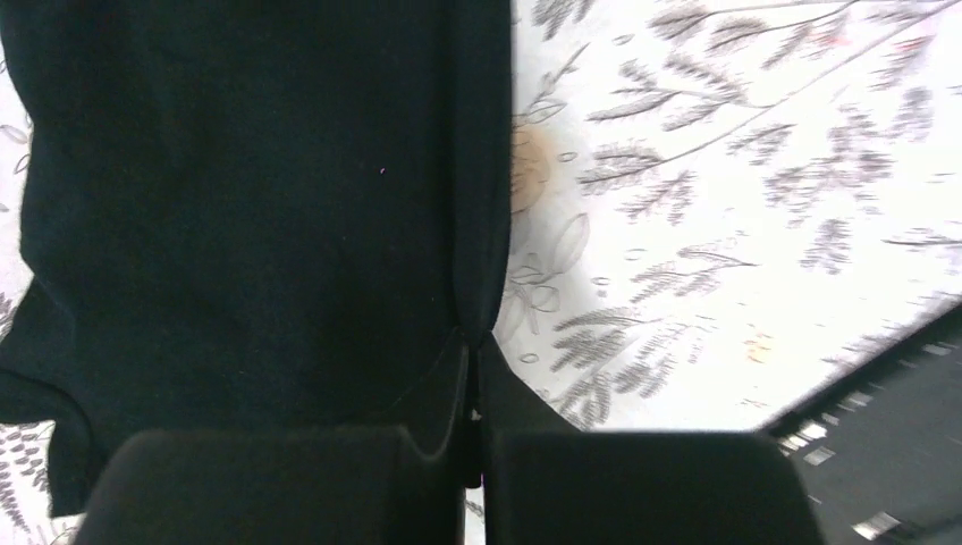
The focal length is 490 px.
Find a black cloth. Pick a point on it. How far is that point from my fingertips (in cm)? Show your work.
Where the fingertips would meet: pixel (476, 339), depth ≈ 14.9 cm
Black cloth: pixel (266, 220), depth ≈ 16.1 cm
Ahead = object depth − fingertip depth = 16.1 − 14.9 = 1.2 cm
Right of the fingertips ≈ -7.0 cm
Down from the fingertips ≈ -3.8 cm
Straight-line distance = √(ahead² + right² + down²) = √(1.2² + (-7.0)² + (-3.8)²) = 8.1 cm
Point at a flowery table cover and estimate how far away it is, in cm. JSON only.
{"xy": [736, 184], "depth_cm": 14.6}
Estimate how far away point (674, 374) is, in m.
0.156
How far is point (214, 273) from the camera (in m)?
0.163
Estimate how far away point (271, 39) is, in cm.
15.2
